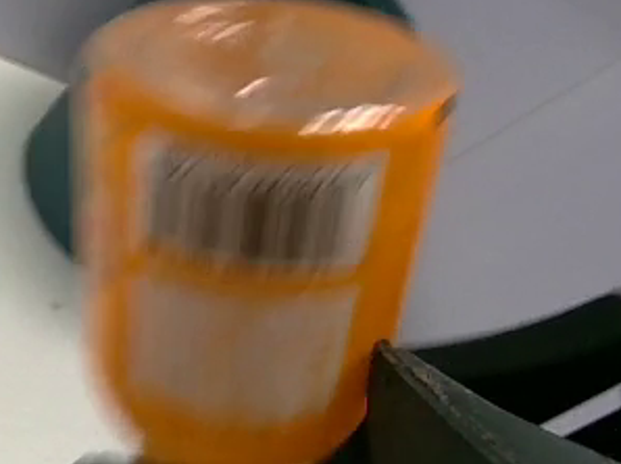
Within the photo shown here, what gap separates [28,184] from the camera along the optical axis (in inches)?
23.49

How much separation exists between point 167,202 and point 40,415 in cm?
42.9

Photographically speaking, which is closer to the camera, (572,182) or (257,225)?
(257,225)

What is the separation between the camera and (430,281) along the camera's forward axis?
3.024 feet

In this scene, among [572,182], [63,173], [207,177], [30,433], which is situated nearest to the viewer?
[207,177]

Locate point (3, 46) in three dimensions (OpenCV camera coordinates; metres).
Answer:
(-0.248, -0.151, 0.637)

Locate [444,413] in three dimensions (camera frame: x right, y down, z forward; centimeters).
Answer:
(1.7, 2.4, 11.1)

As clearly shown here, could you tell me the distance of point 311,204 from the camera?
130 millimetres

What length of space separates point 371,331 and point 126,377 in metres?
0.046

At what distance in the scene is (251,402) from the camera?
0.480ft

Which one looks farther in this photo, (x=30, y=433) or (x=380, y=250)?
(x=30, y=433)

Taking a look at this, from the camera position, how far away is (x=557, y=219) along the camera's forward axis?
33.38 inches

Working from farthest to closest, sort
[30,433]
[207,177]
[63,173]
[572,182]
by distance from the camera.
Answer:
[572,182] > [63,173] > [30,433] > [207,177]

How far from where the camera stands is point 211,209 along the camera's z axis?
0.129 metres

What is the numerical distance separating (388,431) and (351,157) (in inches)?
1.80

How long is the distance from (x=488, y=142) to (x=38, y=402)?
58.4 centimetres

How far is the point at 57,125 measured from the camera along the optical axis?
58.1 centimetres

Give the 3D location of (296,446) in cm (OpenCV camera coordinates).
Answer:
(-0.3, 4.0, 15.4)

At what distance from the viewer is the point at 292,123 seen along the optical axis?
126mm

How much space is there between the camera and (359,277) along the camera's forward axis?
0.141 m

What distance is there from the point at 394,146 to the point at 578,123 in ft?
2.531

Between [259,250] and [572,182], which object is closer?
[259,250]

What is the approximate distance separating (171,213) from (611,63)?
2.647 ft
